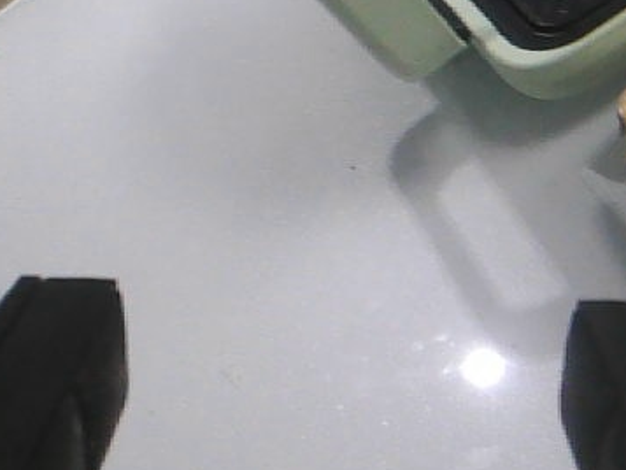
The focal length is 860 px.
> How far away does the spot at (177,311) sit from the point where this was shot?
roughly 48.1cm
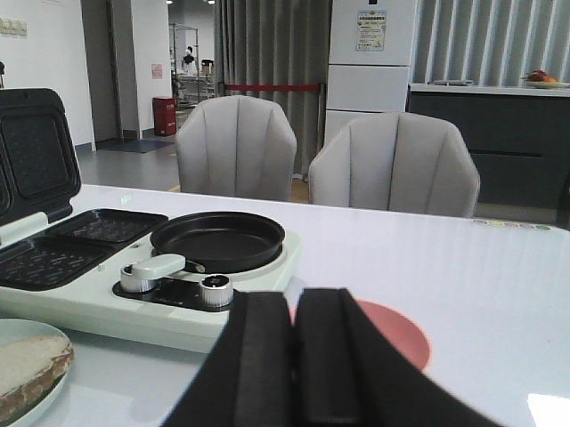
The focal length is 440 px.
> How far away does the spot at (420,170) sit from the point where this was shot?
roughly 129.5cm
